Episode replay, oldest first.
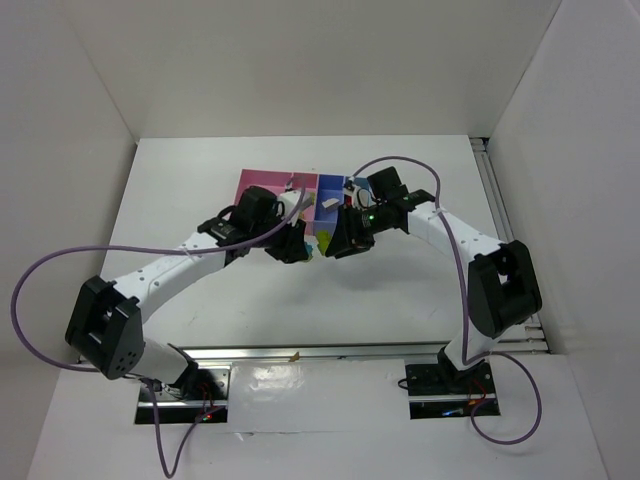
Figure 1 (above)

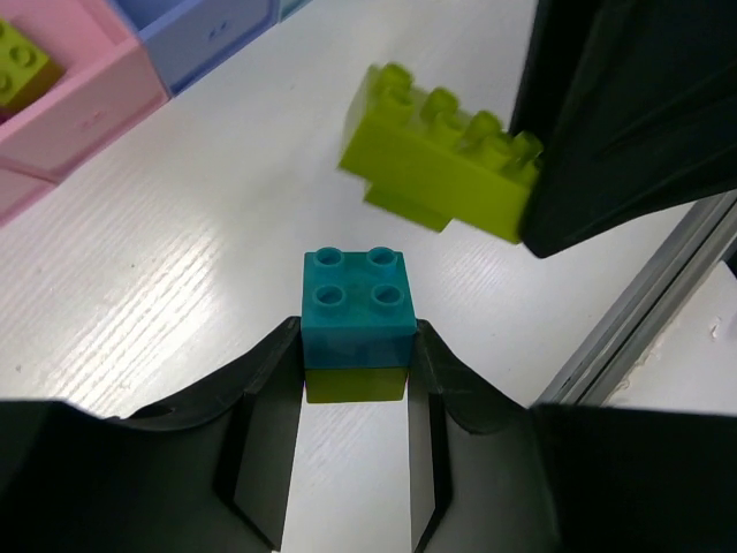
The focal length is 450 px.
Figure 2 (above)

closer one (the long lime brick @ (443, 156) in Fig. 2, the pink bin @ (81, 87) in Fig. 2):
long lime brick
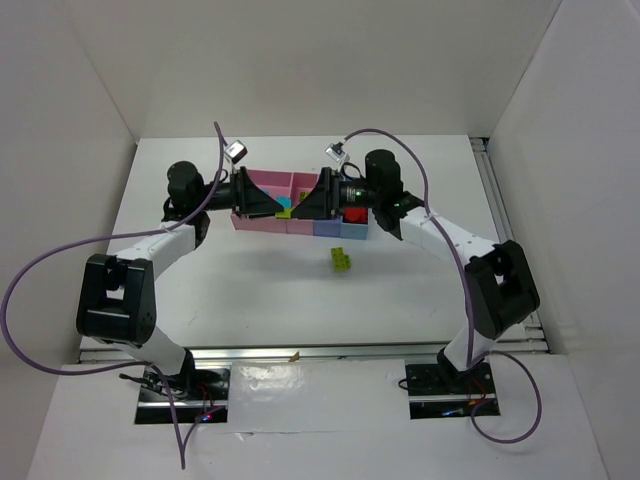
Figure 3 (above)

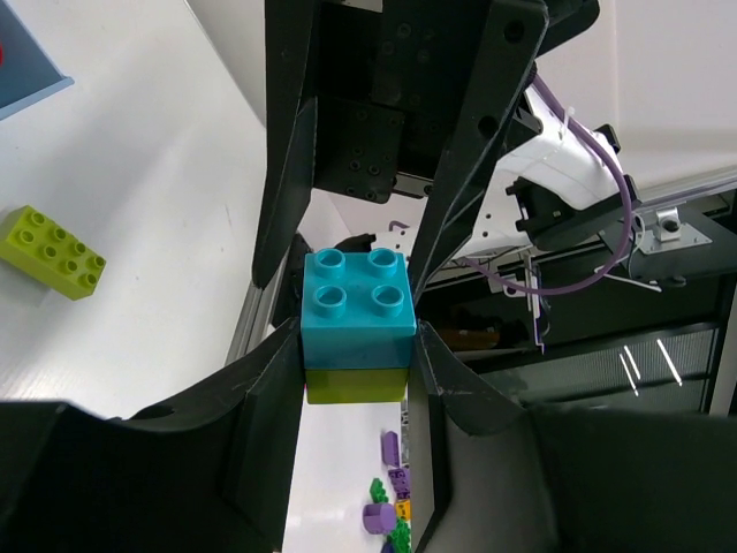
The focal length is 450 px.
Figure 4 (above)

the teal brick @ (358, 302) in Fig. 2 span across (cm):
3.1
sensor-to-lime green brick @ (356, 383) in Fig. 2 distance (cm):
14.0
